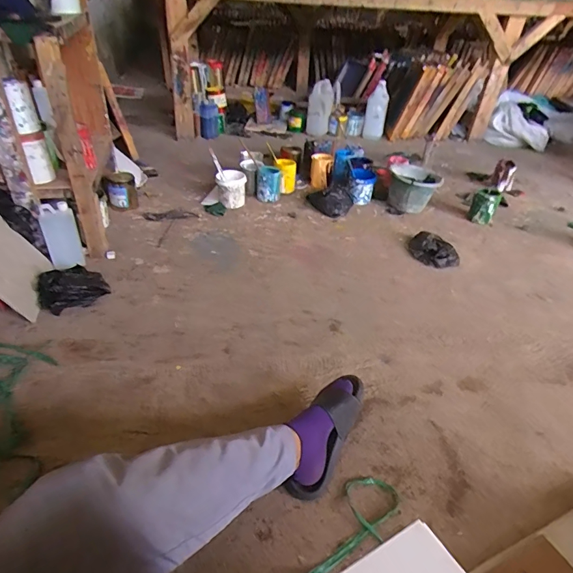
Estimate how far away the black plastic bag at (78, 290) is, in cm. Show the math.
Edge pixels: (39, 302), (106, 281)
True size ~ 21.2 cm
Apparent size = sqrt((106 - 39)**2 + (302 - 281)**2) = 70 px
Focal length ~ 410 px
Depth = focal length * true size / apparent size = 410 * 21.2 / 70 = 124.2 cm
